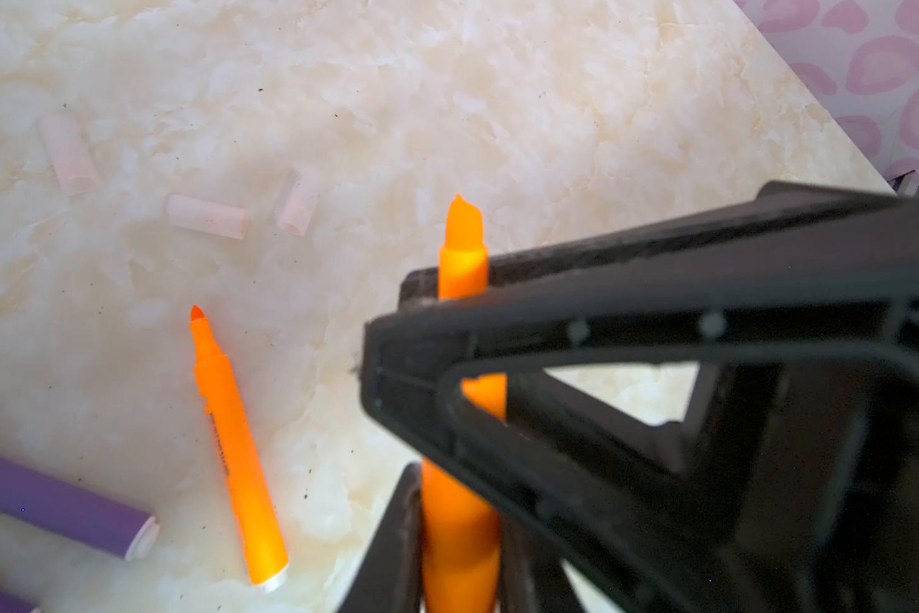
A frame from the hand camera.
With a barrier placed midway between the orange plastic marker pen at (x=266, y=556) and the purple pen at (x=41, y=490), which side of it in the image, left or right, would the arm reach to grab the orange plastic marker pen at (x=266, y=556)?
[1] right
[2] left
[1]
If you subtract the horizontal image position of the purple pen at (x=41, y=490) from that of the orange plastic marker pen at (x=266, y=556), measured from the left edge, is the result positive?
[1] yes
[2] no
[1]
